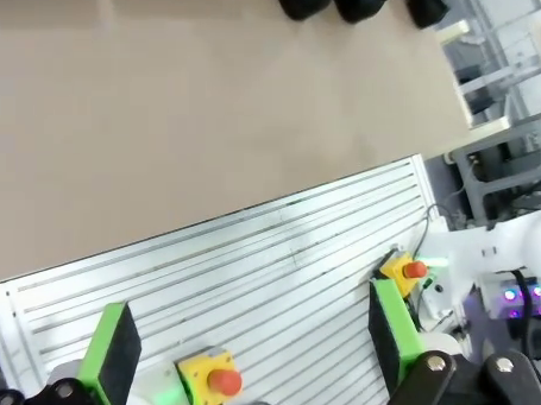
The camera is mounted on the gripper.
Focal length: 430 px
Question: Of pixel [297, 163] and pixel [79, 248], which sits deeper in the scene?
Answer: Pixel [297, 163]

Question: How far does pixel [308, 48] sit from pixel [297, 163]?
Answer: 22.4 cm

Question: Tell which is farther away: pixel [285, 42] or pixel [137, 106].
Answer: Pixel [285, 42]

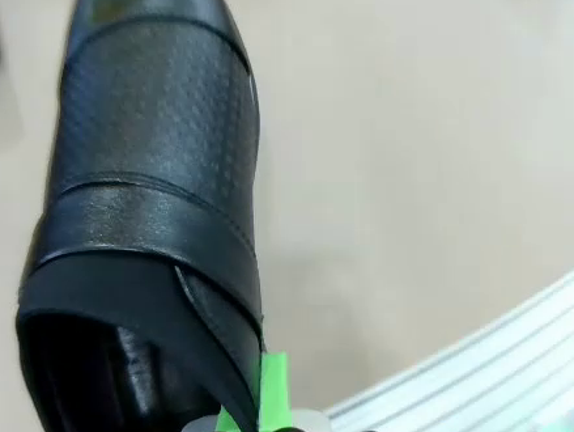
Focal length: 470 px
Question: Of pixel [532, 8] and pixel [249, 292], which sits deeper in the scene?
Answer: Pixel [532, 8]

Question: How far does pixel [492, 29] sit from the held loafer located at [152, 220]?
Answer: 39.1 cm

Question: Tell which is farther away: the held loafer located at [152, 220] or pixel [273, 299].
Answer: Pixel [273, 299]

